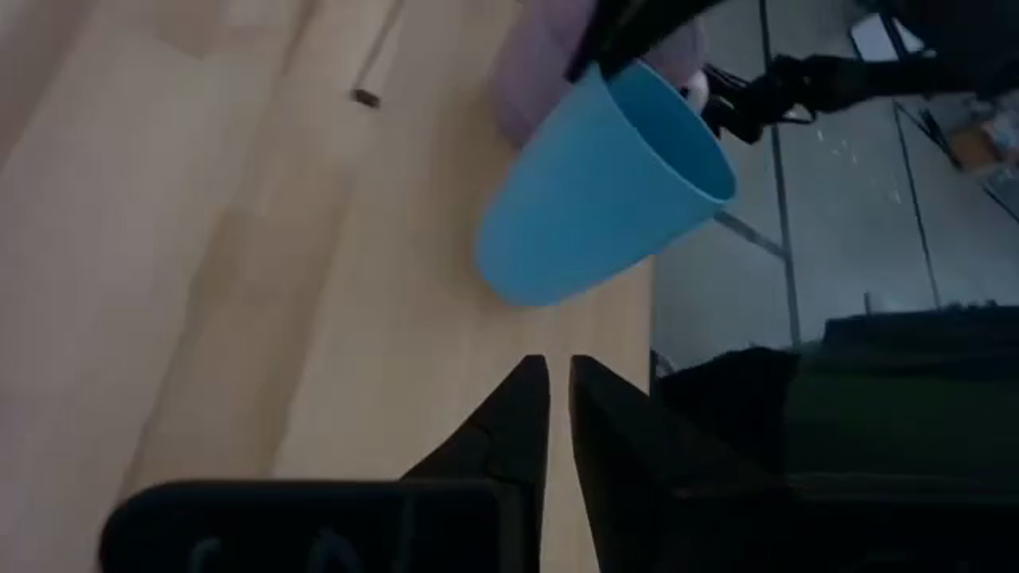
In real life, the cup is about 0.127 m long.
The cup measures 0.071 m across.
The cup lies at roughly 0.200 m from the camera.
